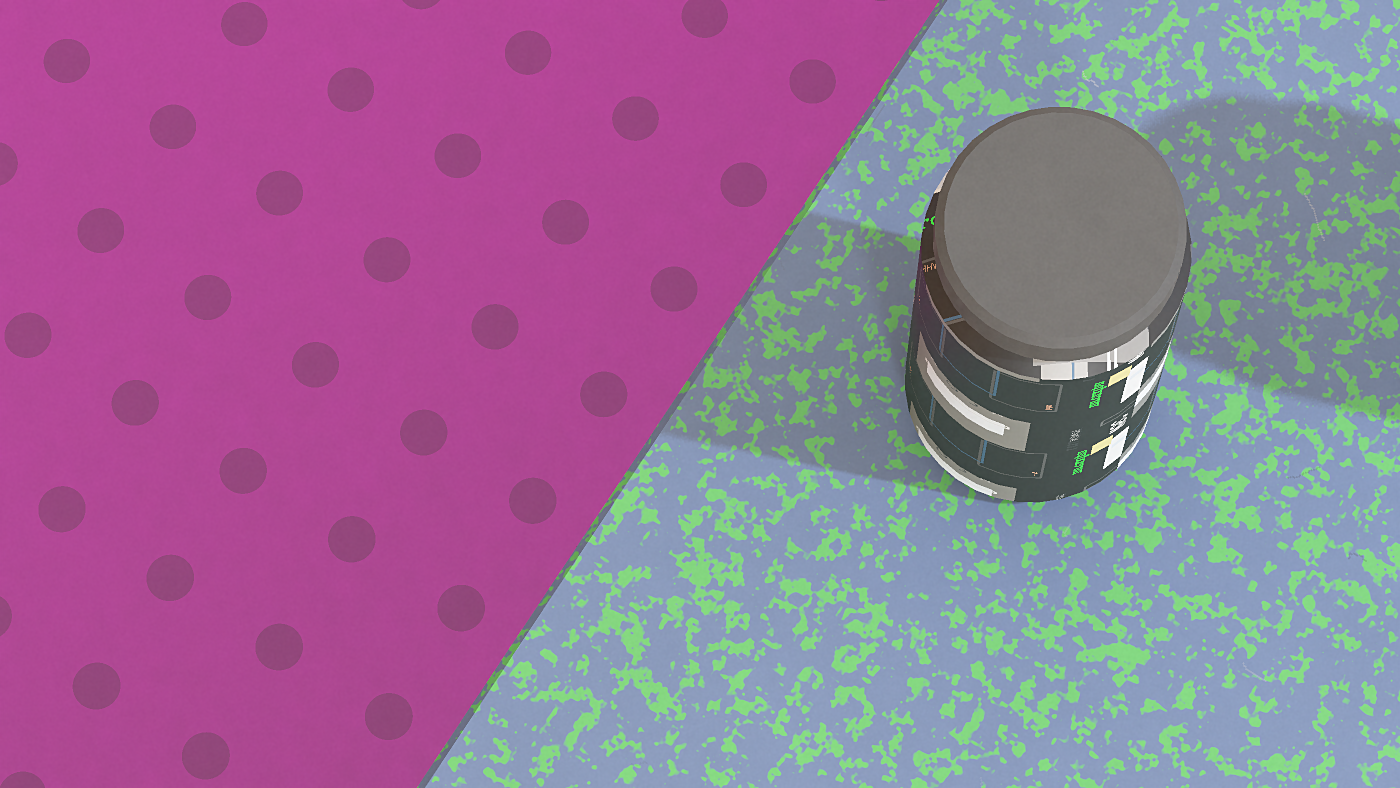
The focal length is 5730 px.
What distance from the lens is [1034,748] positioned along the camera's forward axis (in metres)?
1.40

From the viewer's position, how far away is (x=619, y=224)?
6.755 feet

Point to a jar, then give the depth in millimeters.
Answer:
(1045, 303), 1278 millimeters

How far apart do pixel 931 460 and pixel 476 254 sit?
65.9 cm

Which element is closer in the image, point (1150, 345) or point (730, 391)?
point (1150, 345)

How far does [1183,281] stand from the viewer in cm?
129.8

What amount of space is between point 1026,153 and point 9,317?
2.721ft

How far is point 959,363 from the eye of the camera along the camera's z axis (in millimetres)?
1314

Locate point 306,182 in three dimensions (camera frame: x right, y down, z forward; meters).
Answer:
(-0.142, -0.076, 2.063)

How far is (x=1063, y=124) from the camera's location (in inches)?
50.72

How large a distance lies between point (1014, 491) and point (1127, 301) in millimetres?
129

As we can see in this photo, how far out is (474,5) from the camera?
6.825 feet

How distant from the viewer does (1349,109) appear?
1.44m

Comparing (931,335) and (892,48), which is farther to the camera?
(892,48)

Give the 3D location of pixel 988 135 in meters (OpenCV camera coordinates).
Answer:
(0.065, -0.058, 1.288)

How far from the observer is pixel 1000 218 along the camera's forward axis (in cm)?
128.3

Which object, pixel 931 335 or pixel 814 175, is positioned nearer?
pixel 931 335

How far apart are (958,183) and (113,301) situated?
0.81 metres
